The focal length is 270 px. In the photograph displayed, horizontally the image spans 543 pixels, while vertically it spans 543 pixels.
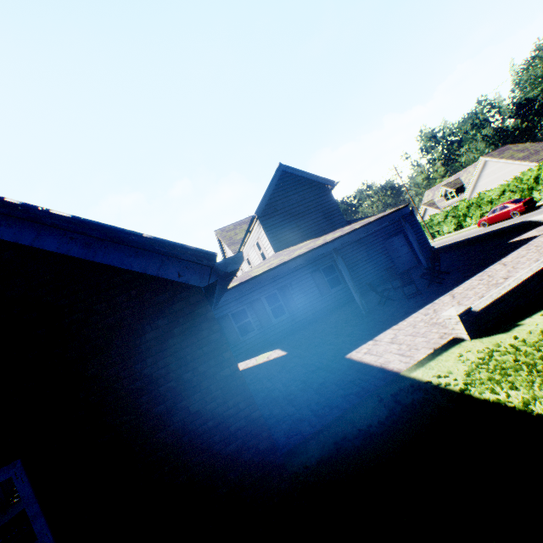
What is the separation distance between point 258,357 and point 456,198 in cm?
4737

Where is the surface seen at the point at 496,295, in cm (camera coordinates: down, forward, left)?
(57, 639, -530)

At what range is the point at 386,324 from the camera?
9062 millimetres

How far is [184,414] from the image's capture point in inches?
111

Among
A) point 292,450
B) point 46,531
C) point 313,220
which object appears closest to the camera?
point 46,531

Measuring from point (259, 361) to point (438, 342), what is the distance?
805 centimetres

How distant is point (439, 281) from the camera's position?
10.7 metres

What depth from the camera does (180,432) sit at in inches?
109

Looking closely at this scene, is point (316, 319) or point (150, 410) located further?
point (316, 319)

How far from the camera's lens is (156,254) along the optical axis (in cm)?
251

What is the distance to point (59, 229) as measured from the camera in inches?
93.3

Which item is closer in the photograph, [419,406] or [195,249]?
[195,249]

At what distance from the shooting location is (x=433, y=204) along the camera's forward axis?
49.9 metres

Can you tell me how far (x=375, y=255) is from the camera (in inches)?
685

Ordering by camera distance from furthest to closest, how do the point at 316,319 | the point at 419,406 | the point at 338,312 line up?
the point at 316,319 > the point at 338,312 > the point at 419,406

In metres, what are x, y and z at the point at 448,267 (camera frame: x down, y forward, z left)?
(-0.18, 12.61, -8.22)

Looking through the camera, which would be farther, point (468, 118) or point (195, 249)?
point (468, 118)

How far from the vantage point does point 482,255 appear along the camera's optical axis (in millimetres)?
11773

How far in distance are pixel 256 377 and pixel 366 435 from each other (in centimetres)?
636

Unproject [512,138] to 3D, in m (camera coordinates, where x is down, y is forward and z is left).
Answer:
(-34.08, 69.69, -61.96)

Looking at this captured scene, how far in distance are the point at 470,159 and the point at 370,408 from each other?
95.7m

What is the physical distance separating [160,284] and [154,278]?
0.09 metres

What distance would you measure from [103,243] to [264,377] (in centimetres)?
845
